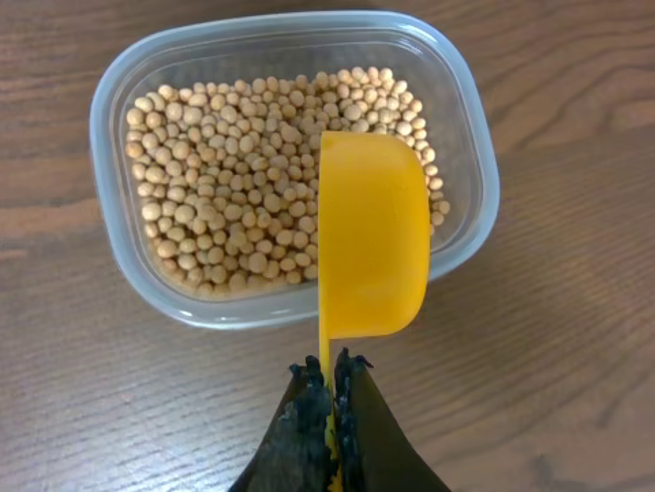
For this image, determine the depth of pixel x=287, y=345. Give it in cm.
~23.7 cm
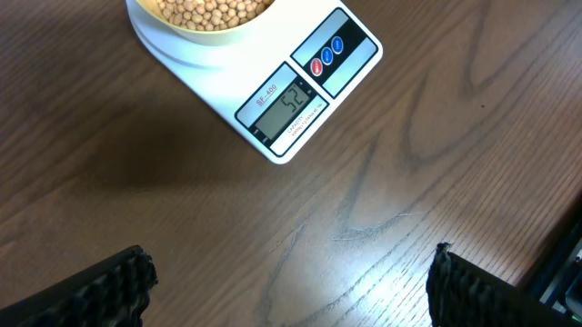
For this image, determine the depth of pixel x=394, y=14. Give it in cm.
~29.8 cm
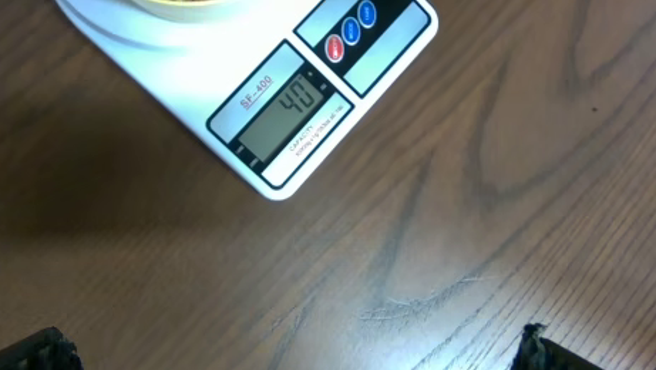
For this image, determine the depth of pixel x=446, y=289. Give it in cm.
~28.2 cm
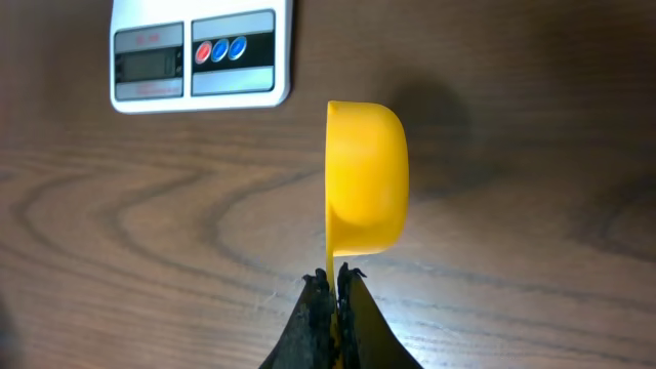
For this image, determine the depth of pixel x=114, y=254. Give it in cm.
~26.7 cm
